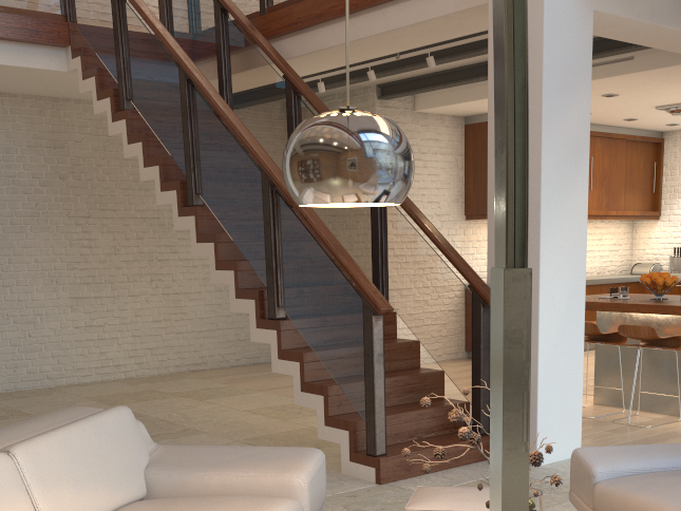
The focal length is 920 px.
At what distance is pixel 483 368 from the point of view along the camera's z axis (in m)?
5.91

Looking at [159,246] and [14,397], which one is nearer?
[14,397]

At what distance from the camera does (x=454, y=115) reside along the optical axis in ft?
36.4

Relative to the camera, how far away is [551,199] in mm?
5681

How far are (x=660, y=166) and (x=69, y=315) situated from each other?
26.1 ft

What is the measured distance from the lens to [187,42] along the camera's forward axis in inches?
347

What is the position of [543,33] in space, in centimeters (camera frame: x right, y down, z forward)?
(117, -125, 562)

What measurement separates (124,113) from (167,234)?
3004mm

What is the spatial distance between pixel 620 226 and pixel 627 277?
111 cm

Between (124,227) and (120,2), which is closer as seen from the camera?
(120,2)

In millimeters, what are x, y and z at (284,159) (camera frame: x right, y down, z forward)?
(-129, -216, 2295)

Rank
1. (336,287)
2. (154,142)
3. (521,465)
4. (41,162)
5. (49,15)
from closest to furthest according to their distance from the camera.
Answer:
(521,465) → (336,287) → (154,142) → (49,15) → (41,162)

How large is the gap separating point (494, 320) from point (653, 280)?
290 inches

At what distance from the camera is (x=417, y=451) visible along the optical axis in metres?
5.50

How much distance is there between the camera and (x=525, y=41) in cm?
49

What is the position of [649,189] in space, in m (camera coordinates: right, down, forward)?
(4.22, -0.90, 12.80)

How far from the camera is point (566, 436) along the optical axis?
229 inches

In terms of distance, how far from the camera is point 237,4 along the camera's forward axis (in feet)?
28.5

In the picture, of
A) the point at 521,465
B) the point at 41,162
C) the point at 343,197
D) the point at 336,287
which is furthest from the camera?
the point at 41,162

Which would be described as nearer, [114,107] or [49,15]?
[114,107]

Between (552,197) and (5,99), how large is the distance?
19.9 feet

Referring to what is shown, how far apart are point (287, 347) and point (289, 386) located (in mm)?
3274

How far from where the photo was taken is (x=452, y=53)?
8259 millimetres
